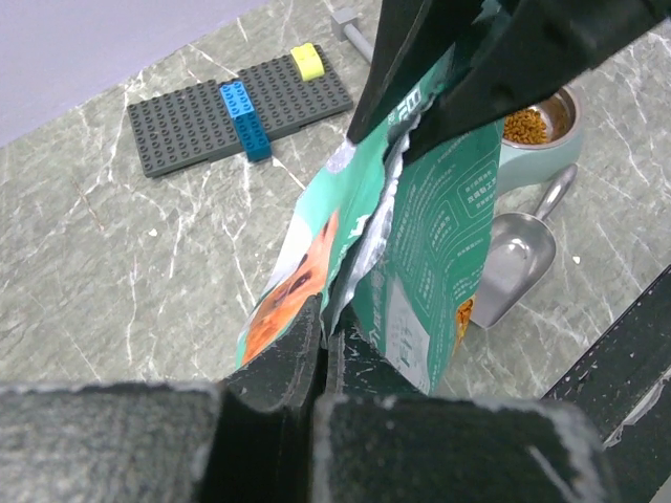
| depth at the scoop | 52 cm. |
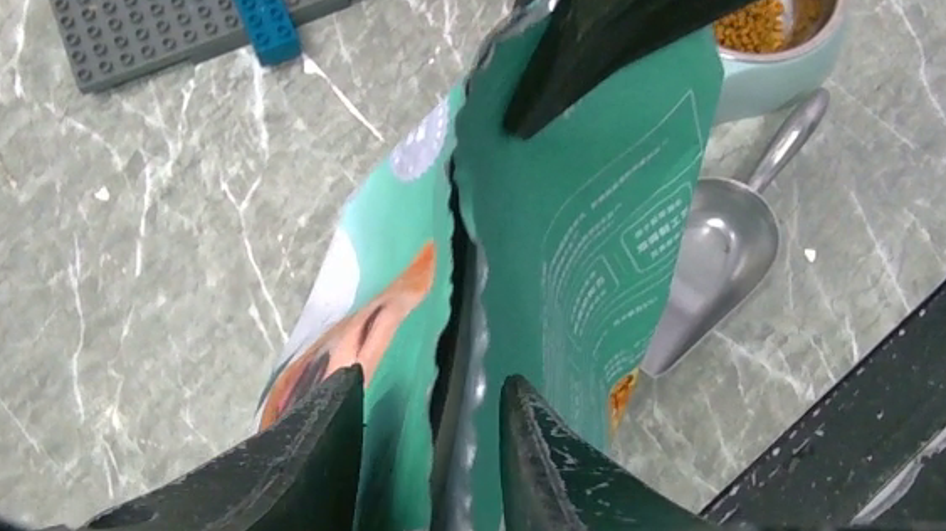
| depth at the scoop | 50 cm. |
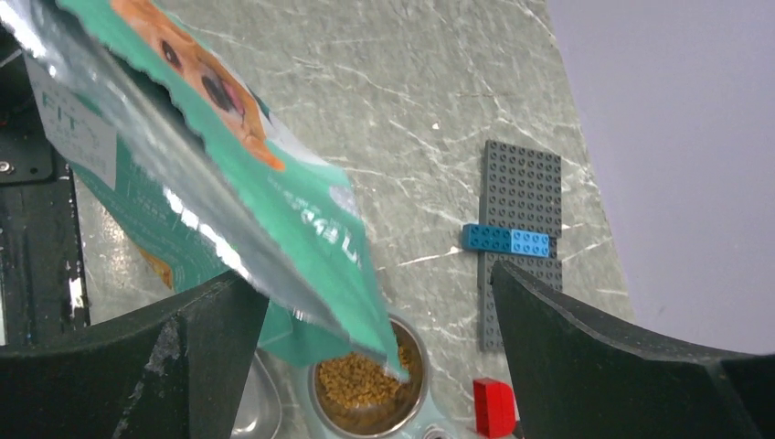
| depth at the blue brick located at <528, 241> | 55 cm. |
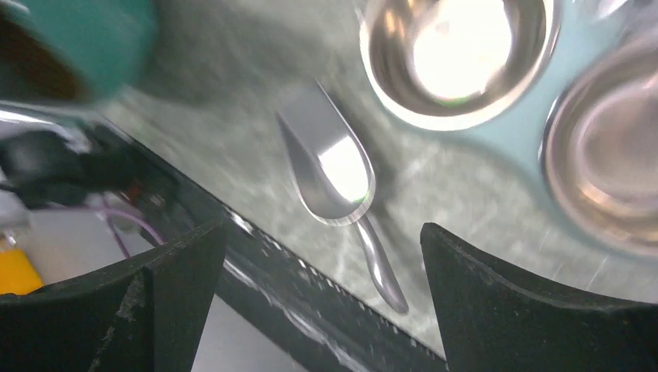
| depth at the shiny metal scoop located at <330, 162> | 35 cm. |
